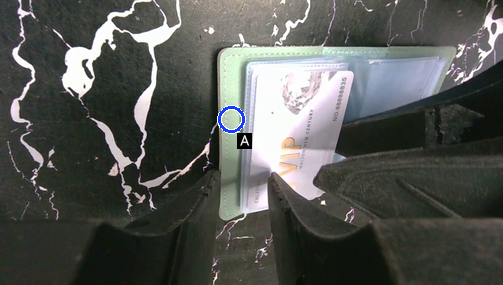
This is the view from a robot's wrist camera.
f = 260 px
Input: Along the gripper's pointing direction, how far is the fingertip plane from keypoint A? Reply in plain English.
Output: 1.3 cm more.
